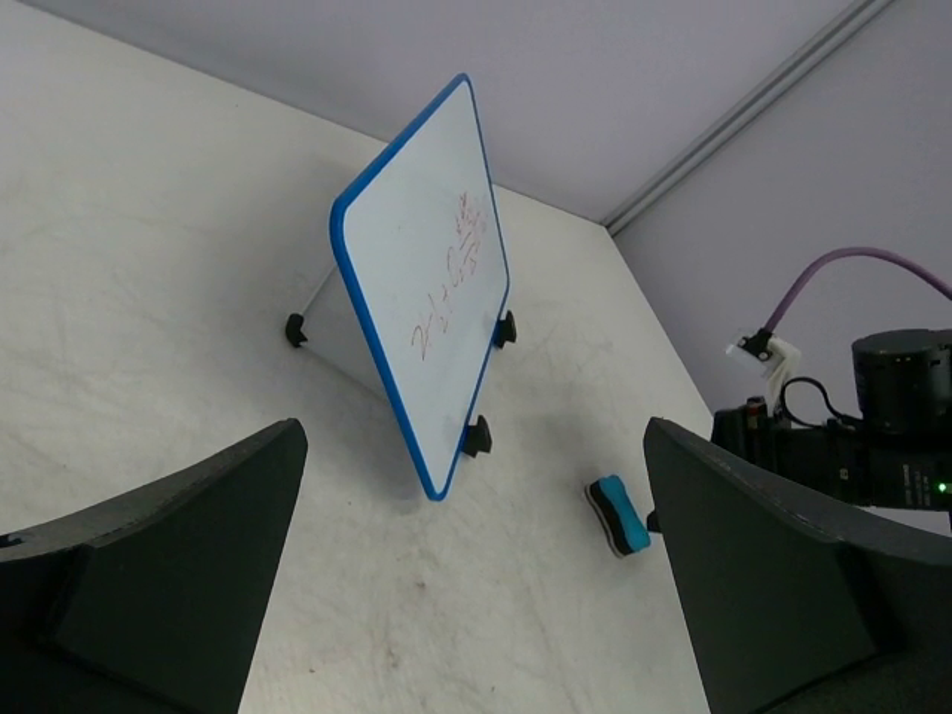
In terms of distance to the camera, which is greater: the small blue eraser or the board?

the small blue eraser

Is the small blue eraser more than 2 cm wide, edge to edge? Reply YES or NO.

YES

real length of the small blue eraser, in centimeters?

6.8 cm

